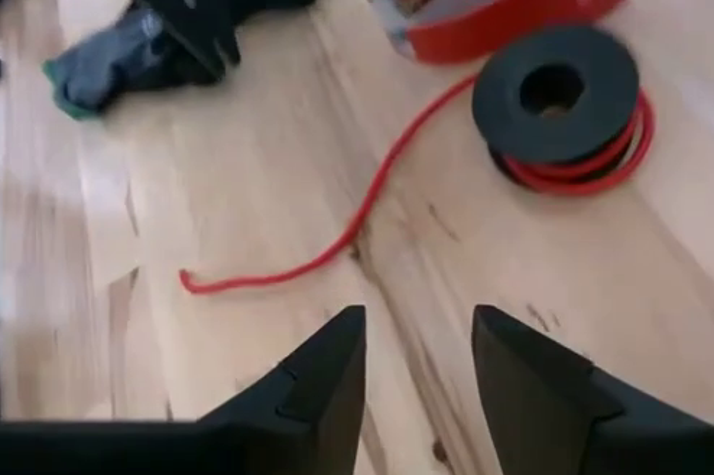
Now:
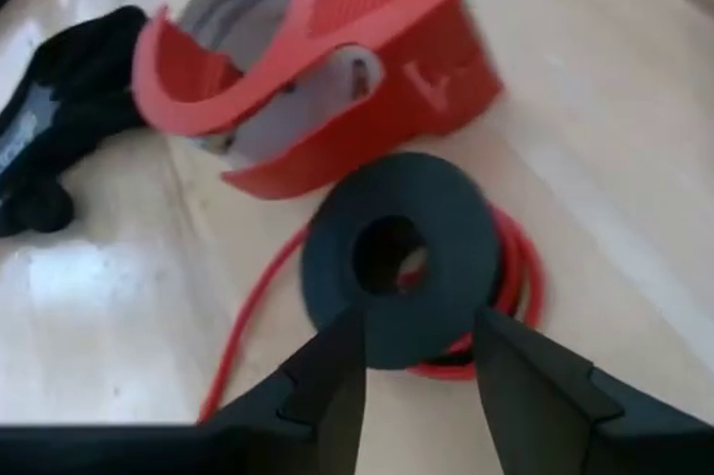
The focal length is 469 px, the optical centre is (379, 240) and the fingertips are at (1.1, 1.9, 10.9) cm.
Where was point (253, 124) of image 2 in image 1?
out of view
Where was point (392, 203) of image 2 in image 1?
[559, 53]
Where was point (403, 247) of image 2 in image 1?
[563, 85]
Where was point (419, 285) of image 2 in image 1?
[567, 114]
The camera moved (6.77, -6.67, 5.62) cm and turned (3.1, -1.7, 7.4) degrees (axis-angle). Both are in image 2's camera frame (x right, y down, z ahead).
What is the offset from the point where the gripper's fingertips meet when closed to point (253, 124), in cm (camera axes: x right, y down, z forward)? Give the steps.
Match in image 1: out of view, so can't triangulate
Estimated depth ≈ 16.2 cm
Right of the camera = (x - centre x) * depth / focal length = (253 - 379) * 16.2 / 469 = -4.4 cm
Down from the camera = (y - centre y) * depth / focal length = (124 - 240) * 16.2 / 469 = -4.0 cm
From the fingertips = (right, down, depth) - fingertips = (-4.4, -4.0, 16.2) - (1.1, 1.9, 10.9) = (-5.5, -5.9, 5.3) cm
Would closing now pinch that exact spot? no
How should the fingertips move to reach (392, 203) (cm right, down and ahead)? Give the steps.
Match in image 1: (559, 53)
Lens distortion: small
With the camera's turn undone = (559, 53) rotated by (-3.1, 1.7, -7.4) degrees = (547, 58)
Disparity in x = 547 - 392 = 155 px
Pixels from centre = 547 - 379 = 168 px
Depth = (focal length * move right - pixels from centre * move ahead) / disparity = (469 * 6.77 - 168 * 5.62) / 155 = (3175.13 - 944.16) / 155 = 2230.97 / 155 = 14.4 cm
Right of the camera = (x - centre x) * depth / focal length = (392 - 379) * 14.4 / 469 = 0.4 cm
Down from the camera = (y - centre y) * depth / focal length = (203 - 240) * 14.4 / 469 = -1.1 cm
From the fingertips = (right, down, depth) - fingertips = (0.4, -1.1, 14.4) - (1.1, 1.9, 10.9) = (-0.7, -3.0, 3.5) cm
Would closing now pinch that exact spot? no
